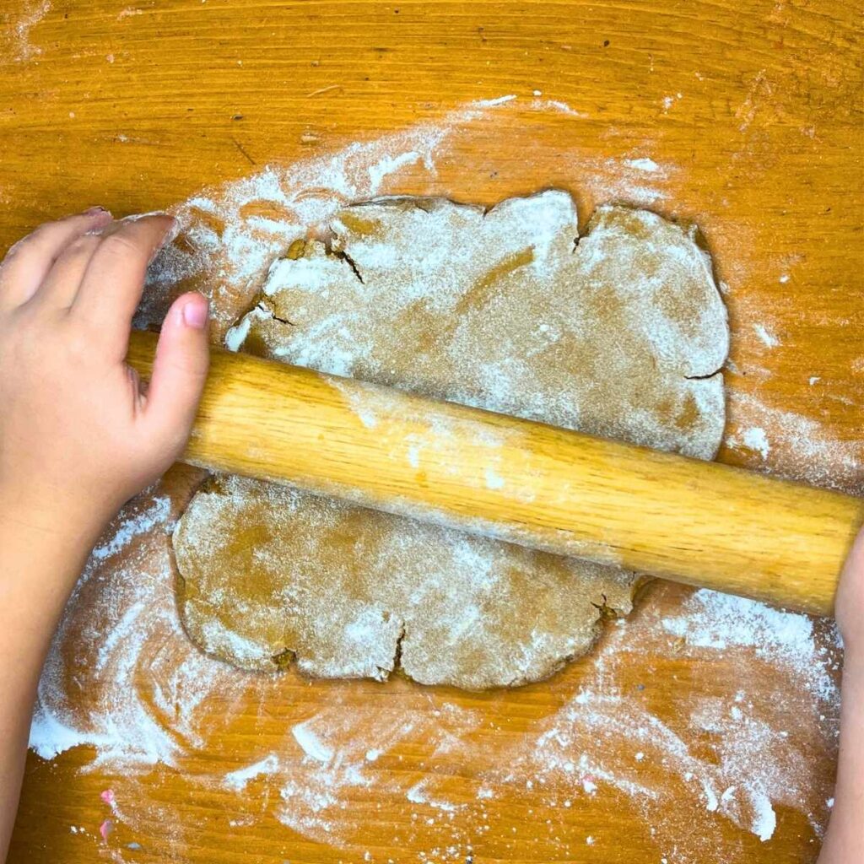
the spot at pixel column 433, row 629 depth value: 43.3 cm
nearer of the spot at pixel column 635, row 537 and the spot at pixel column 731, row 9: the spot at pixel column 635, row 537
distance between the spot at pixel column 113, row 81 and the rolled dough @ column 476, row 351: 17.3 cm
